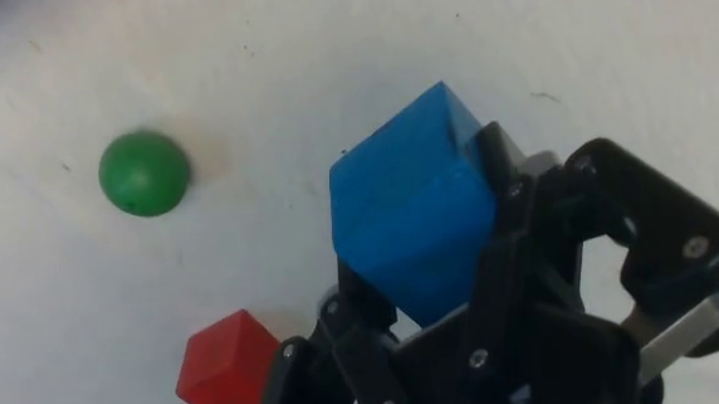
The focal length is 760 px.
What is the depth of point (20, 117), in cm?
40.2
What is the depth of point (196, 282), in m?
0.480
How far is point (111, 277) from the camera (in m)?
0.478
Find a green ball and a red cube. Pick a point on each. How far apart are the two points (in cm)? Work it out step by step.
Green ball: at (145, 171), depth ≈ 38.0 cm
Red cube: at (228, 368), depth ≈ 46.1 cm
Difference in the image plane ≈ 10.7 cm
Depth difference = 46.1 - 38.0 = 8.1 cm
Distance = √(difference in the image plane² + depth difference²) = √(10.7² + 8.1²) = 13.4 cm
